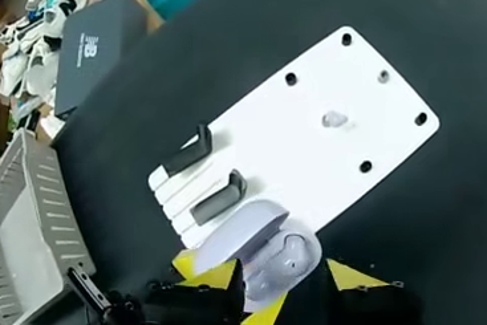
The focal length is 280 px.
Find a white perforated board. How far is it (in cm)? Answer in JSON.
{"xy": [299, 162], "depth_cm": 28.0}
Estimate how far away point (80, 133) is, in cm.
34.5
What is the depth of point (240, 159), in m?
0.289
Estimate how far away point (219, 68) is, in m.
0.322
